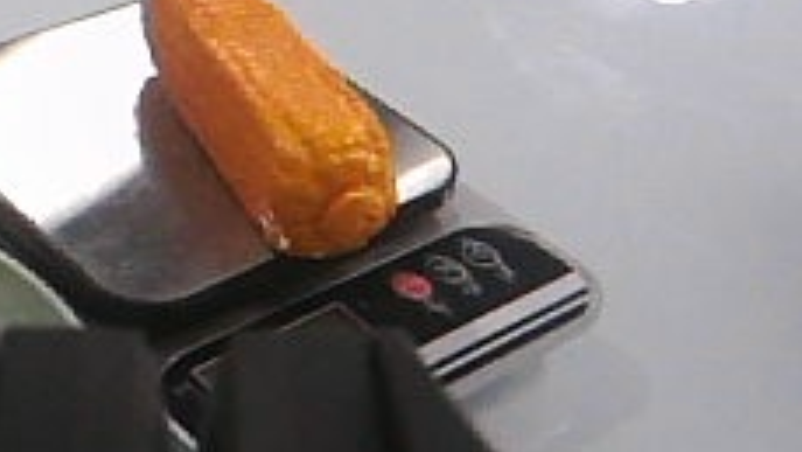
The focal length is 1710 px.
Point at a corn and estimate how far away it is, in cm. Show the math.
Position in the image: (278, 120)
Endpoints: (205, 147), (326, 63)
Span in the image = √((326 − 205)² + (147 − 63)²) = 147 px
Physical span ≈ 4.3 cm
Distance from the camera = focal length × physical span ÷ span in the image = 1710 × 4.3 ÷ 147 = 50.0 cm
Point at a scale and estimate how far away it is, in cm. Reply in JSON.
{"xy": [43, 138], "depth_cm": 52.8}
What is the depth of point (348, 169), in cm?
46.5
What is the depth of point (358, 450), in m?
0.10
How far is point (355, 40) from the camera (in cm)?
67.6
